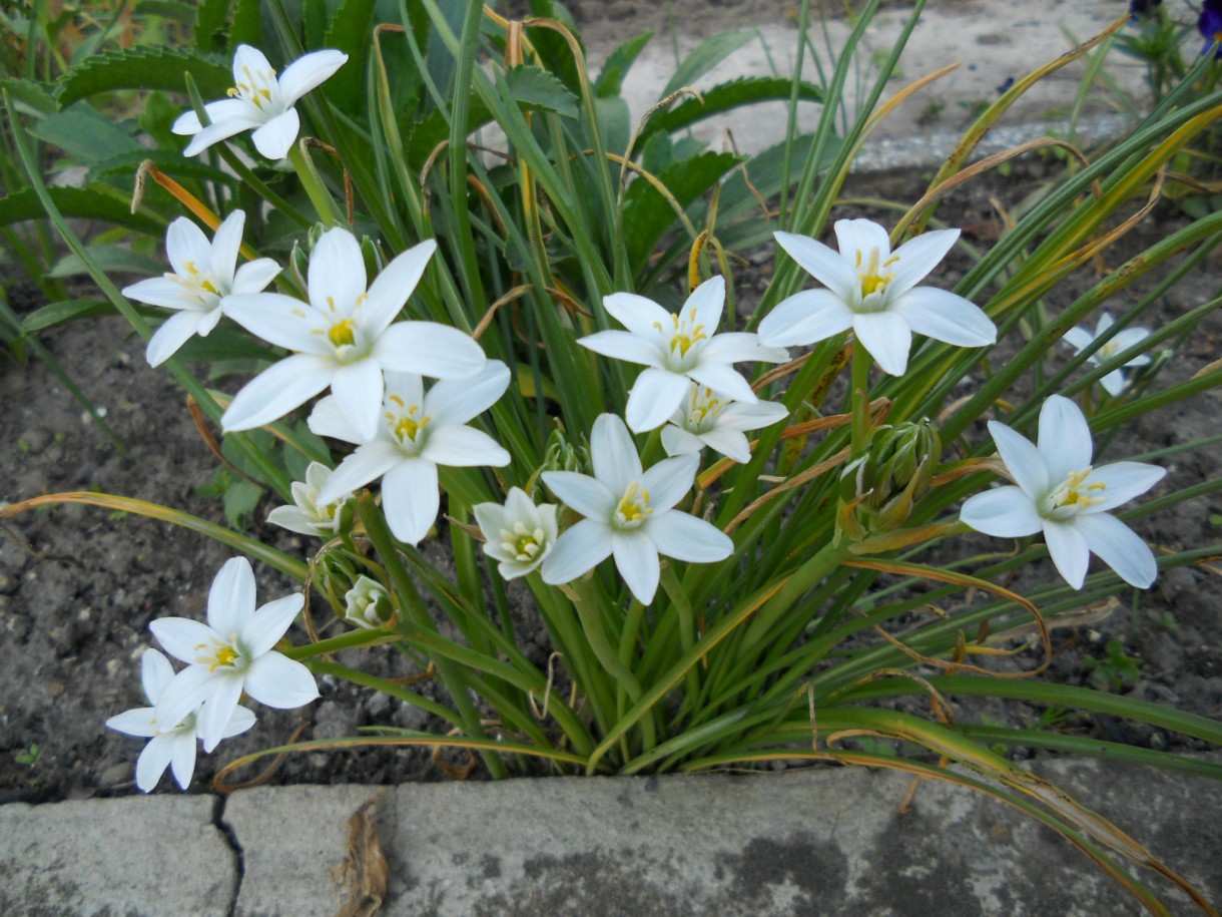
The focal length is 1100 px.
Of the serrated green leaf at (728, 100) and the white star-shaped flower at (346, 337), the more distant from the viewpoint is the serrated green leaf.
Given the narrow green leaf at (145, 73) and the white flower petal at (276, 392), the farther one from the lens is the narrow green leaf.
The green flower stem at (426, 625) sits 244 mm from the camera.
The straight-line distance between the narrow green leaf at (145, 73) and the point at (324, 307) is 170 mm.
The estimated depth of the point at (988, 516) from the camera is 202 mm.
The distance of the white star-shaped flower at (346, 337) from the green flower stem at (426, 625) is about 77 mm.
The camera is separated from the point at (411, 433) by 199 mm.
